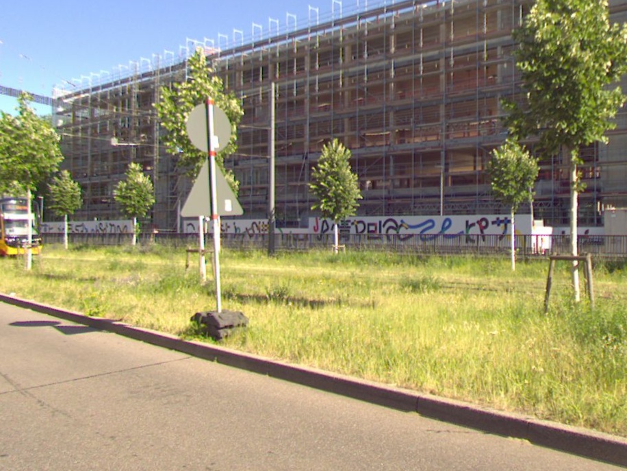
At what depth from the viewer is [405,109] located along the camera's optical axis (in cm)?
5744

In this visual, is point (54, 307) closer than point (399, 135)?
Yes

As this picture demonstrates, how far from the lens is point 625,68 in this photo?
9.85 metres

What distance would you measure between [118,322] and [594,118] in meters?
7.49

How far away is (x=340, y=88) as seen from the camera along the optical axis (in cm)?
6060

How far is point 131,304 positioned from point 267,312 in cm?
303

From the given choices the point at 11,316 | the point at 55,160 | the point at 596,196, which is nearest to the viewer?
the point at 11,316

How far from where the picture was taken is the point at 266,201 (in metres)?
67.4

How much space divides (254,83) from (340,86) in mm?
20336

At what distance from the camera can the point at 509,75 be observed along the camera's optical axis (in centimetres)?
5180

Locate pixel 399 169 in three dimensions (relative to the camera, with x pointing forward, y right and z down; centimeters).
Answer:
(6825, 883, -650)

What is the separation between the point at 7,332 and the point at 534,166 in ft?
71.7

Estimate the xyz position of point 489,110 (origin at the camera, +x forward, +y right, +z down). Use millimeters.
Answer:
(56632, 15108, -10392)

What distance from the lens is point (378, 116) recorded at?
6052 cm

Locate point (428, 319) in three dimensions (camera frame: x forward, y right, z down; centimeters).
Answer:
(1044, 180, 125)

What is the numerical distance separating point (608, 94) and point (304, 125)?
2269 inches

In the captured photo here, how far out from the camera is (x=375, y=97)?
232 ft

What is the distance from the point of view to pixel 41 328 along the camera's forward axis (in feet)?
34.4

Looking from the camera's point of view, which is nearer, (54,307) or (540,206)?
(54,307)

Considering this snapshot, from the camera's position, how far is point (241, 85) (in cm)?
7845

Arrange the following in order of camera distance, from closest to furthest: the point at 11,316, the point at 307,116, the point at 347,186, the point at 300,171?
the point at 11,316
the point at 347,186
the point at 307,116
the point at 300,171

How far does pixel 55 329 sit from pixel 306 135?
54031 mm

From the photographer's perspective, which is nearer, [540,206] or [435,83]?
[540,206]
